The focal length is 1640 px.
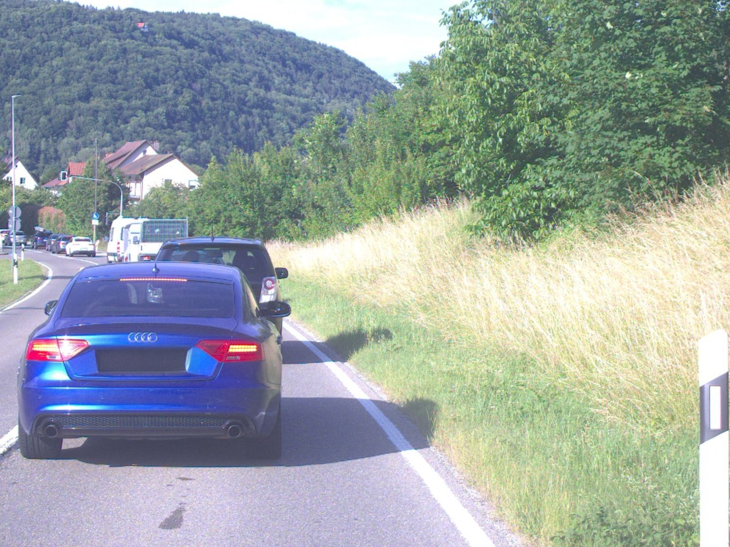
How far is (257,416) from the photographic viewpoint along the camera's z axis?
10.5 metres

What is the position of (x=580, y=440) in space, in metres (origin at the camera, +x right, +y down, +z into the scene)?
(1.48, 1.14, 11.31)

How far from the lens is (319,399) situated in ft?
53.5

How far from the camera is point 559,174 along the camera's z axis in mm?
35167

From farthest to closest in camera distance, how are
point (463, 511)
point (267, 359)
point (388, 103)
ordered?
point (388, 103), point (267, 359), point (463, 511)

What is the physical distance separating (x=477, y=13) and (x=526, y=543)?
2847 centimetres

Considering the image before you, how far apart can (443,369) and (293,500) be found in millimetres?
7807

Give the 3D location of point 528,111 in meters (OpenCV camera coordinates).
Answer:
(3.55, -3.50, 35.82)

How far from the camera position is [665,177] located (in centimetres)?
2759

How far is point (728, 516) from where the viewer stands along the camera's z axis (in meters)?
7.49

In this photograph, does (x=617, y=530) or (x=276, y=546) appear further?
(x=276, y=546)

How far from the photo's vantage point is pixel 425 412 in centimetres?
1477

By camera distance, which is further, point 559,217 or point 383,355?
point 559,217

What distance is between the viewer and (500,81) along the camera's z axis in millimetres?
33745

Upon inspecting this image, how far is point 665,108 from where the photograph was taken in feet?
94.2

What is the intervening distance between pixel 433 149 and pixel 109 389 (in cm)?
5552

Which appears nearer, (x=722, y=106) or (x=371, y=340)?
(x=371, y=340)

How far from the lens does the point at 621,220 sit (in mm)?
28337

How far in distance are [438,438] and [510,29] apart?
936 inches

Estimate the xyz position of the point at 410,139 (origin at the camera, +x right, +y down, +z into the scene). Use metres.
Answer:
(1.80, -5.31, 65.60)

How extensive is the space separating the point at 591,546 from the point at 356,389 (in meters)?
9.67

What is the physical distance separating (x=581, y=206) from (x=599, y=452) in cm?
2501

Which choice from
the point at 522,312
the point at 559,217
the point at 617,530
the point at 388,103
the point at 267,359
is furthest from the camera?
the point at 388,103
